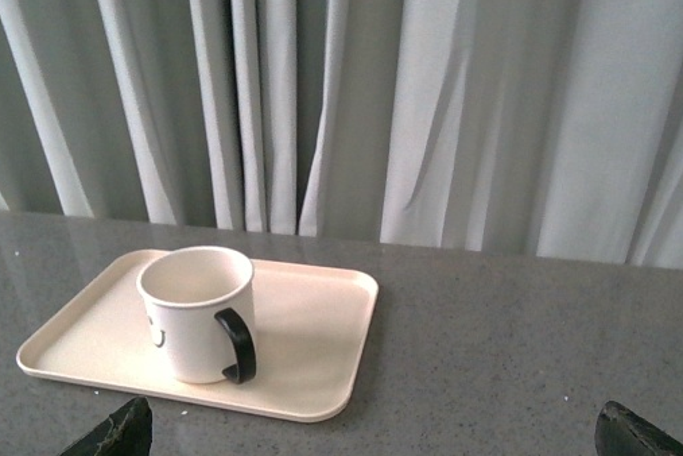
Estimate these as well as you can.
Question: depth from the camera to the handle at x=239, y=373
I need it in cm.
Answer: approx. 42.0 centimetres

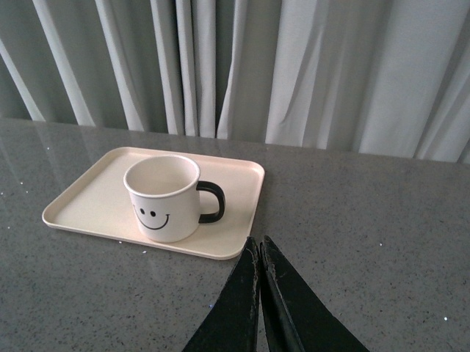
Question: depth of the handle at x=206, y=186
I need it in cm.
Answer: approx. 37.2 centimetres

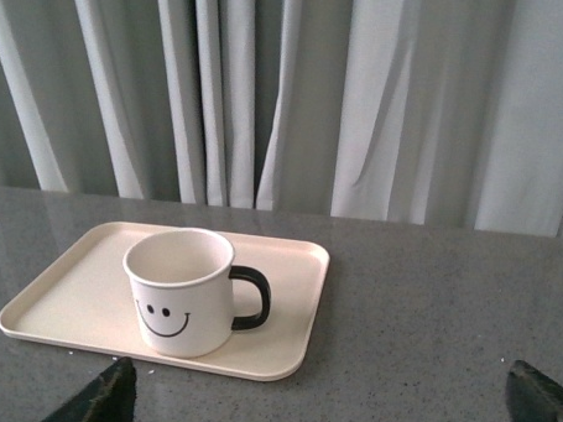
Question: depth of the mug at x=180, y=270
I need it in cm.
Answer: approx. 47.5 centimetres

